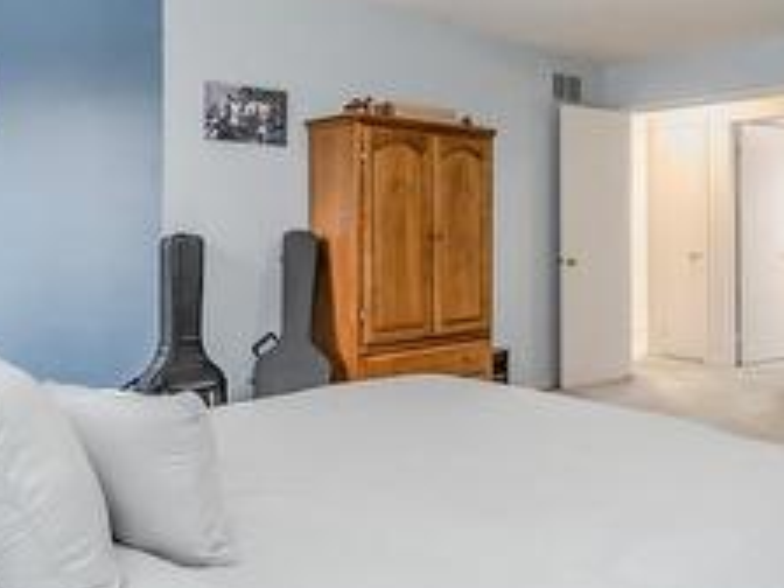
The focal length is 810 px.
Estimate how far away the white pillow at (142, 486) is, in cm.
127.7
